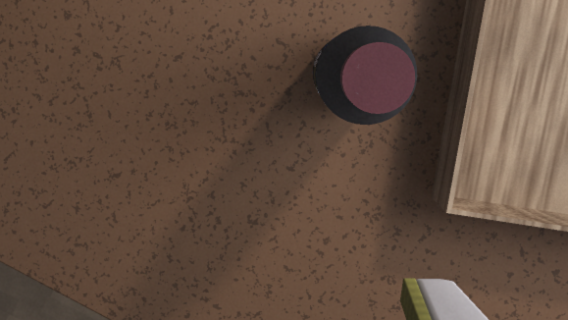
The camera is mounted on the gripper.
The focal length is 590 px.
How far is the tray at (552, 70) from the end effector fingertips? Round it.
About 14 inches
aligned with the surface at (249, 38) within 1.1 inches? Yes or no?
No
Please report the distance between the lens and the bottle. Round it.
About 10 inches
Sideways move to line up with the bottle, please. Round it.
3 inches right
